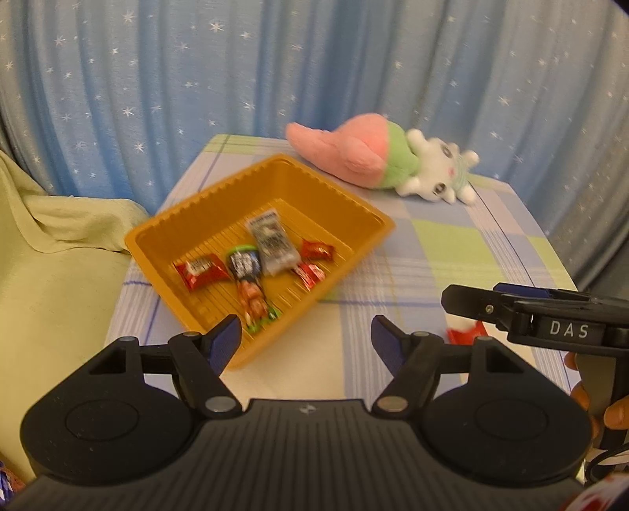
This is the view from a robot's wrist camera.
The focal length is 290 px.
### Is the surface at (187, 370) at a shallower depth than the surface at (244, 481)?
Nope.

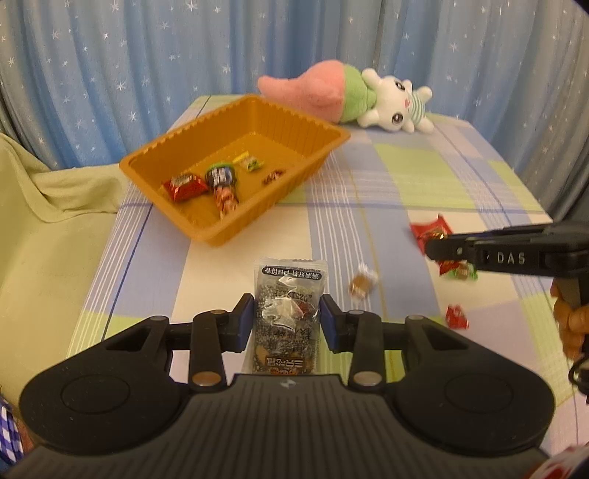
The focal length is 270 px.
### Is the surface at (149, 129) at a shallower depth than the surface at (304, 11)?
Nope.

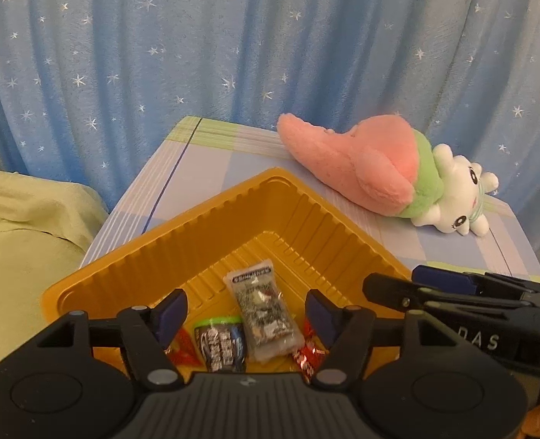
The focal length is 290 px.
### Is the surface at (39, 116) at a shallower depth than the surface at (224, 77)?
Nope.

